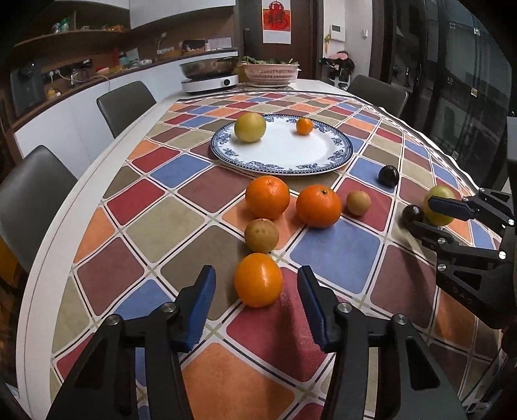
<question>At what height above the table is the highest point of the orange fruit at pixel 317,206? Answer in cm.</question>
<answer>About 3.2 cm</answer>
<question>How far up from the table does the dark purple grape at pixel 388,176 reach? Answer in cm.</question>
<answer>About 2.4 cm</answer>
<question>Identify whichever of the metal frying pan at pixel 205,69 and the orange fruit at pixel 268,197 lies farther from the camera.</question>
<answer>The metal frying pan</answer>
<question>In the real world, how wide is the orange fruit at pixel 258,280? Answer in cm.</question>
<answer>About 3.1 cm</answer>
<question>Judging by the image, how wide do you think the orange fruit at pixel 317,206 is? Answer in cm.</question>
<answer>About 4.0 cm</answer>
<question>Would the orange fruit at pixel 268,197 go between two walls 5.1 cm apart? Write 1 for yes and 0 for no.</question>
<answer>1</answer>
